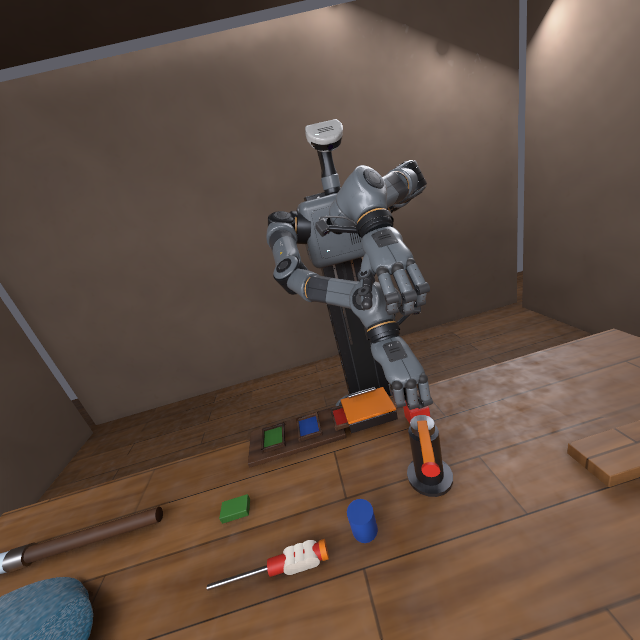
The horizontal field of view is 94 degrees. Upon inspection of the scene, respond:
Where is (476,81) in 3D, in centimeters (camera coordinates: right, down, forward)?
(112.2, -171.0, 211.8)

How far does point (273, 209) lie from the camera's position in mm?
2212

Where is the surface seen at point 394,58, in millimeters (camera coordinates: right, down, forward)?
(504, -1770, 1999)

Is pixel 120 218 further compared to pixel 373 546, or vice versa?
pixel 120 218

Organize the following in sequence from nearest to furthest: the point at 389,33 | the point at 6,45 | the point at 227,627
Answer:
1. the point at 227,627
2. the point at 6,45
3. the point at 389,33

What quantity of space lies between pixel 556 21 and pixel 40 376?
413.4 cm

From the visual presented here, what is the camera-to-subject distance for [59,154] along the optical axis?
1.91 m

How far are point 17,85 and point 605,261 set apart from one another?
3.77 meters

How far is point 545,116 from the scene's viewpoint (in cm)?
199.7

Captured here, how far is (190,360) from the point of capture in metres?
2.52

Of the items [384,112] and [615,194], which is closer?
[615,194]

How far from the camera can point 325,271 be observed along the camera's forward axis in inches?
51.77

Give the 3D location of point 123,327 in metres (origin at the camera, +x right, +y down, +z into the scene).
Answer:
(-1.561, 0.060, 2.347)

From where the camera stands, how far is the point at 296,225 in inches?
41.38

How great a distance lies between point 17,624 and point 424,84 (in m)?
2.97

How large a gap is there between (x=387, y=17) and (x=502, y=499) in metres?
2.68

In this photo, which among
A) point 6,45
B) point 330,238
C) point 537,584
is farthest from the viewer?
point 6,45

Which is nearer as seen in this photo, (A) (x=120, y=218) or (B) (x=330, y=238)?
(B) (x=330, y=238)

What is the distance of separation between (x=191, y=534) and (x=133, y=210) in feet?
7.12

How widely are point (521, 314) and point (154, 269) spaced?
3.05 meters

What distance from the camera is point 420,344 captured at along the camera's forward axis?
99.68 inches

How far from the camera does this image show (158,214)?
6.929ft

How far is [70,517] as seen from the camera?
2.450 ft
